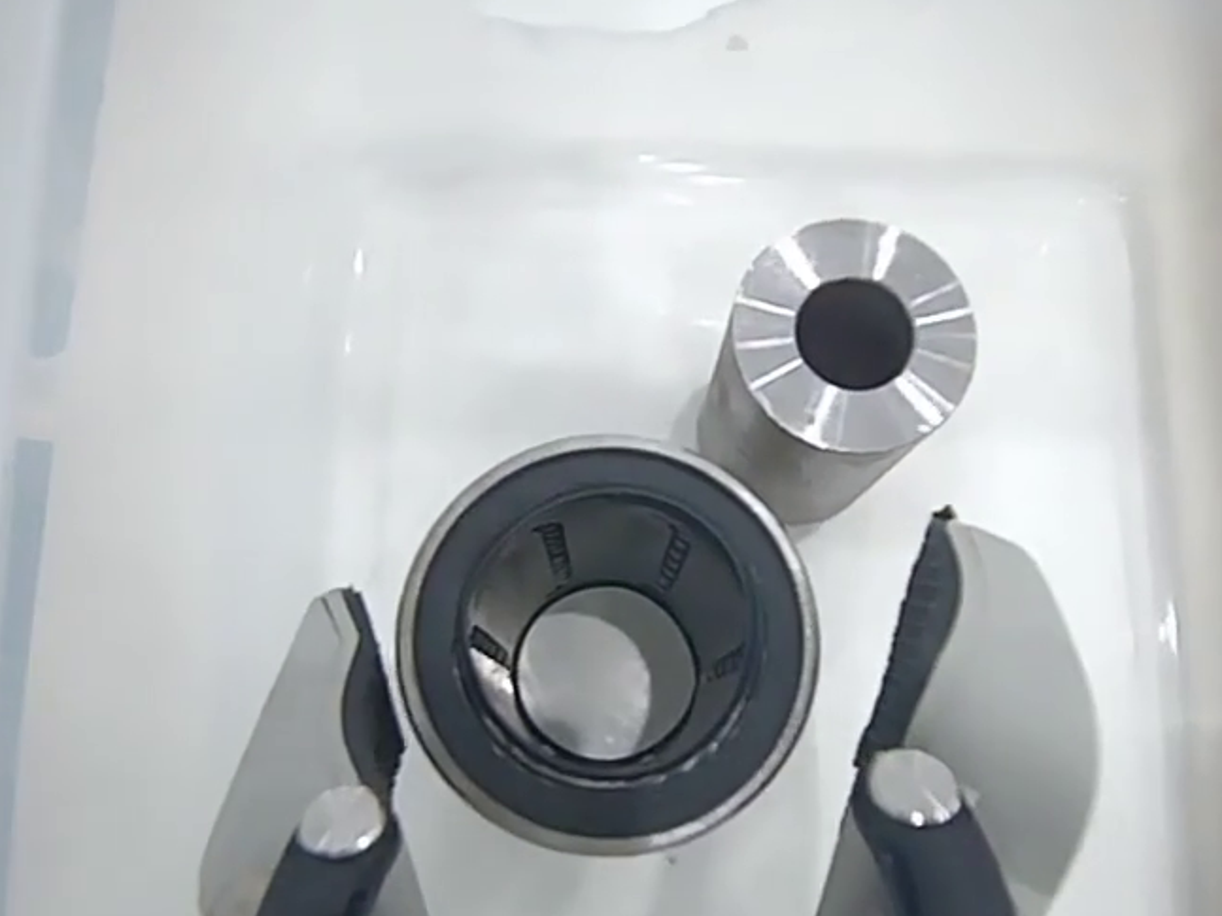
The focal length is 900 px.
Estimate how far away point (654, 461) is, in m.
0.112
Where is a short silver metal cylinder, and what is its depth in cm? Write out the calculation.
Position in the image: (856, 371)
Edge pixels: (738, 289), (924, 437)
Apparent span = √((924 − 738)² + (437 − 289)²) = 238 px
True span ≈ 3.6 cm
Depth = focal length × true span / apparent span = 900 × 3.6 / 238 = 13.6 cm
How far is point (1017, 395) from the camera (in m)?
0.188
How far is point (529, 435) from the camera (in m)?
0.181
